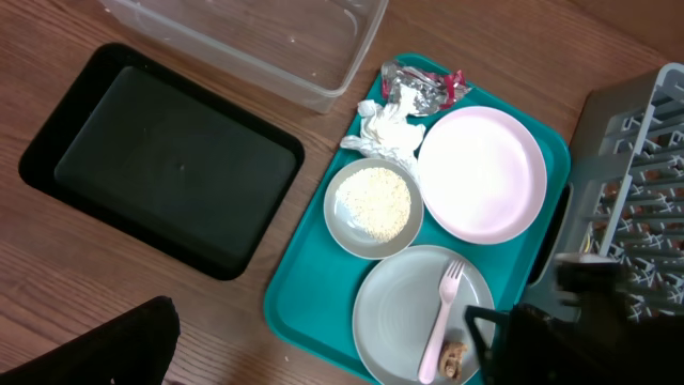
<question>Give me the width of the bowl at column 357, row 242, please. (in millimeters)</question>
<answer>The bowl at column 357, row 242: about 123 mm.</answer>
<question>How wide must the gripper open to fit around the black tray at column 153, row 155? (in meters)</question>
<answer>Probably around 0.270 m.</answer>
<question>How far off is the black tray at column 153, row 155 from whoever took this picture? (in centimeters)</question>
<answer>Around 42.6 cm.</answer>
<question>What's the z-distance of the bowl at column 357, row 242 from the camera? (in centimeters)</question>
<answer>43.6 cm from the camera.</answer>
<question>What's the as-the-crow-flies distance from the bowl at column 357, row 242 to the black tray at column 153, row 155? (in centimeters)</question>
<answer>It comes to 27.4 cm.</answer>
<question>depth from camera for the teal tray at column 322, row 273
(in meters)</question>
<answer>0.440 m or so.</answer>
